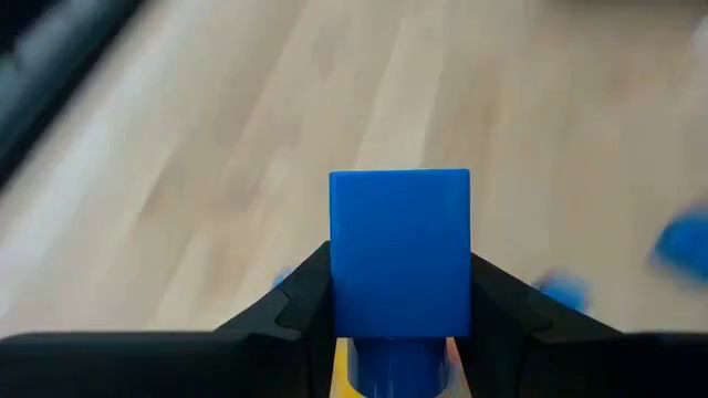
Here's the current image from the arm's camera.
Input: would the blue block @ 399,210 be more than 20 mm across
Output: yes
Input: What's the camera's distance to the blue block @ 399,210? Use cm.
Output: Roughly 8.3 cm.
